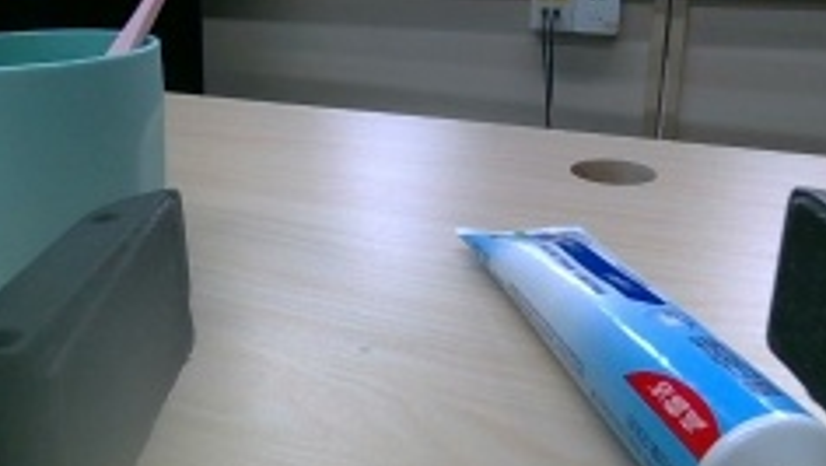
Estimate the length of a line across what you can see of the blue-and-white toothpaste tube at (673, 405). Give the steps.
True size ≈ 3.4 cm
Edge pixels: (630, 449), (729, 350)
Size in pixels = √((729 - 630)² + (449 - 350)²) = 140 px
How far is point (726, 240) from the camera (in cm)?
34.4
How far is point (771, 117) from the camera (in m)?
1.367
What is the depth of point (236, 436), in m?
0.214
